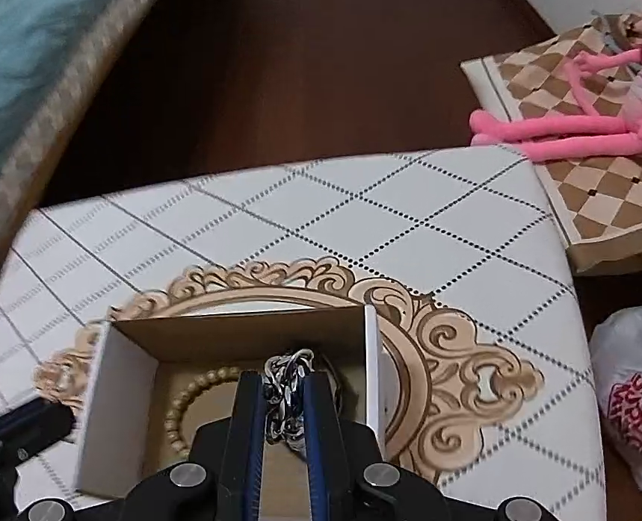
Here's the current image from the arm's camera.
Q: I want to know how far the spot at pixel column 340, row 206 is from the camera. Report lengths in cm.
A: 39.1 centimetres.
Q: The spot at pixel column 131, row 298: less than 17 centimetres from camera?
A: No.
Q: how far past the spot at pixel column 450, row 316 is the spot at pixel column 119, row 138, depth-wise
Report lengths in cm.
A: 100.2 centimetres.
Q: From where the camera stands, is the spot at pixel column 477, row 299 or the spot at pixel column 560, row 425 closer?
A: The spot at pixel column 560, row 425.
